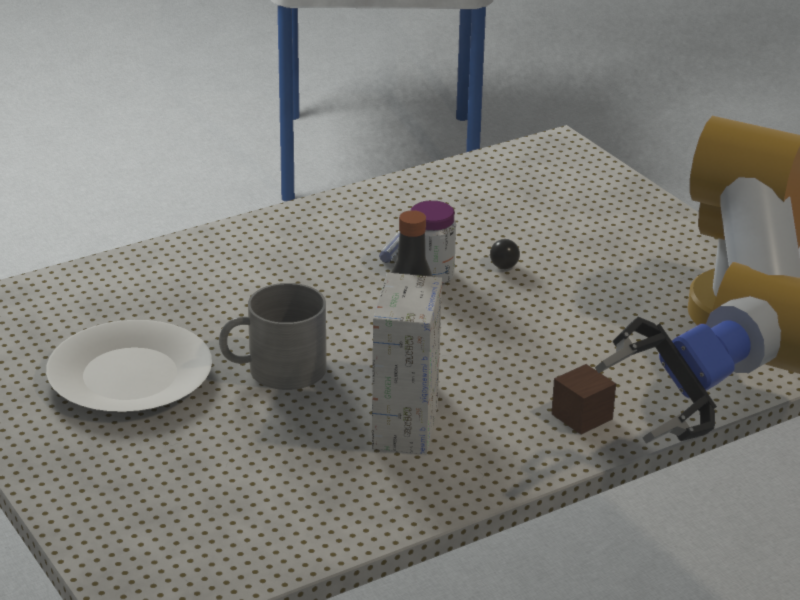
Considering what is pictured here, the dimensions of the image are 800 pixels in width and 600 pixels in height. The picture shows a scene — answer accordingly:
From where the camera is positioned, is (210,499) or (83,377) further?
(83,377)

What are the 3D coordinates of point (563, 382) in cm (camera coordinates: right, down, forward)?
(18.7, 9.4, 211.1)

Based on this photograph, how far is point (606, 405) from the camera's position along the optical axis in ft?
6.95

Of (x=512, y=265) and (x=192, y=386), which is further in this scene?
(x=512, y=265)

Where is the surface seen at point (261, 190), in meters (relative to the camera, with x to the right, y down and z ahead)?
(-0.289, -0.229, 3.855)

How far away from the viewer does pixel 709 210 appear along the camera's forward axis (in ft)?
7.30

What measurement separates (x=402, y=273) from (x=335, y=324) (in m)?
0.24

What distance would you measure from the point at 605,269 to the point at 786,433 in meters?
0.86

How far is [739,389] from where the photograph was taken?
2.19m

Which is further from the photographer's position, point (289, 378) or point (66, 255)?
point (66, 255)

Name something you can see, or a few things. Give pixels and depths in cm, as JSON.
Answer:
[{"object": "mug", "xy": [283, 336], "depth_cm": 213.8}, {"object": "block", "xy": [583, 399], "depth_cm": 208.5}]

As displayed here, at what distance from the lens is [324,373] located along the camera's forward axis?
7.235ft

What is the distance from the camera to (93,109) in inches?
164.07

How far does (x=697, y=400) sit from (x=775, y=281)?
18.4 cm

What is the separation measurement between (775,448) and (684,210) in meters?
0.70

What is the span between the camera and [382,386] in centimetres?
203.4

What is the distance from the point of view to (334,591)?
6.256 ft

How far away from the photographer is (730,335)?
200.1 centimetres
